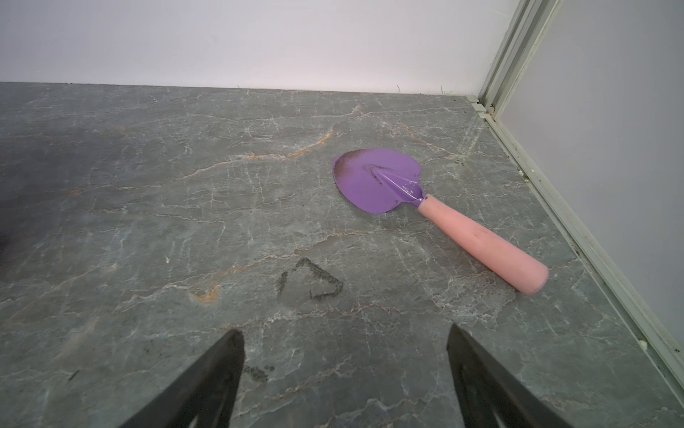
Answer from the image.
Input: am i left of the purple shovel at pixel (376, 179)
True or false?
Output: True
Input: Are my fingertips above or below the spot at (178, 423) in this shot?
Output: Above
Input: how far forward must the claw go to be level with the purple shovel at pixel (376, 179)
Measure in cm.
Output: 15
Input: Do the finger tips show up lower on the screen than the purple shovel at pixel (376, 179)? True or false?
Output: True
